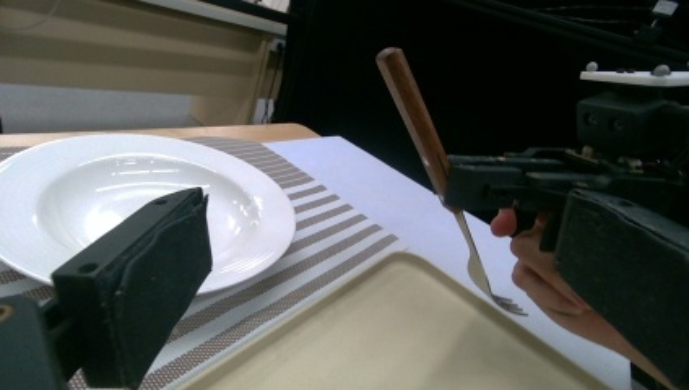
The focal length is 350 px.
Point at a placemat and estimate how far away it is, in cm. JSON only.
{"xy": [340, 242], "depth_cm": 36.5}
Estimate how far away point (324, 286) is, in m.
0.300
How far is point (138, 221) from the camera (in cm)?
7.2
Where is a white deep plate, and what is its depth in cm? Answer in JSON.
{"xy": [80, 181], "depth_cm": 27.9}
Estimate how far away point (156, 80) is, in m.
1.496
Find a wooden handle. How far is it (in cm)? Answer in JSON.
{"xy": [390, 59], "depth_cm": 16.8}
